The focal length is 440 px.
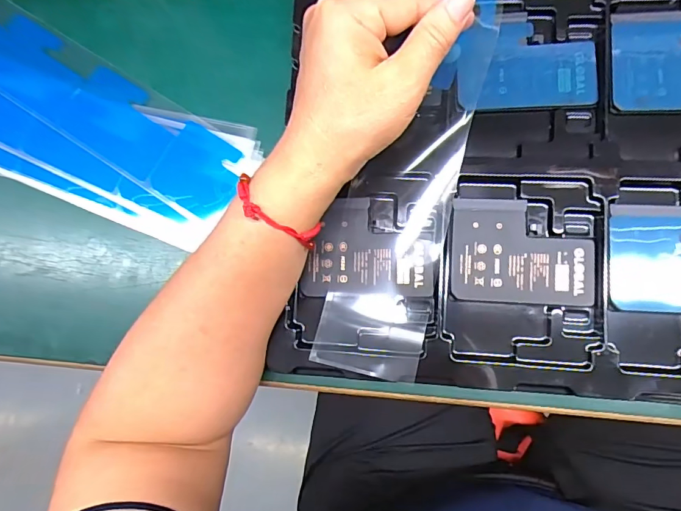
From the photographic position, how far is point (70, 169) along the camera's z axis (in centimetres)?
34.9

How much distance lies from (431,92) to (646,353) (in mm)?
216

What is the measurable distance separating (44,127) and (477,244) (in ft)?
1.093

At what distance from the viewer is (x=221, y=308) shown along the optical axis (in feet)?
0.813

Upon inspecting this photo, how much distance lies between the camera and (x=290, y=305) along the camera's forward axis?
295mm

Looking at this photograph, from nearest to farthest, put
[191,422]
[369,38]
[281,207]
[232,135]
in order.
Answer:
1. [369,38]
2. [281,207]
3. [191,422]
4. [232,135]

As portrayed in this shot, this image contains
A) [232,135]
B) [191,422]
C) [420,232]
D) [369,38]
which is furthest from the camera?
[232,135]

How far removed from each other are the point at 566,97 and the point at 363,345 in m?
0.211

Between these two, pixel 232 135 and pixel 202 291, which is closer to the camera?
pixel 202 291

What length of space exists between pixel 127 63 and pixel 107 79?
0.064ft

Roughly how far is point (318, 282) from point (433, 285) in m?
0.076

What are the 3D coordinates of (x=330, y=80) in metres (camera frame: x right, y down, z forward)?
(-0.004, -0.083, 0.211)

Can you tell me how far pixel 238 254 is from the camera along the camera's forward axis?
0.799 feet

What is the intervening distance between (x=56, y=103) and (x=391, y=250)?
0.921ft

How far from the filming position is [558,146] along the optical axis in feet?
0.922

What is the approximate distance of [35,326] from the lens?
14.16 inches

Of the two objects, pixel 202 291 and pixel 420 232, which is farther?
pixel 420 232

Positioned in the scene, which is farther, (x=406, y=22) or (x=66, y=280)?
(x=66, y=280)

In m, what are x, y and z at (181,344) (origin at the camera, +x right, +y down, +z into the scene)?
(-0.088, 0.050, 0.252)

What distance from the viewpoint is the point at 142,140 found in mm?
340

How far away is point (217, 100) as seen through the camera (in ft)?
1.133

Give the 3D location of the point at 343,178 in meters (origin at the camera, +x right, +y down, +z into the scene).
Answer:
(0.002, -0.041, 0.237)

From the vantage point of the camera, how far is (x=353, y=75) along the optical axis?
208 millimetres
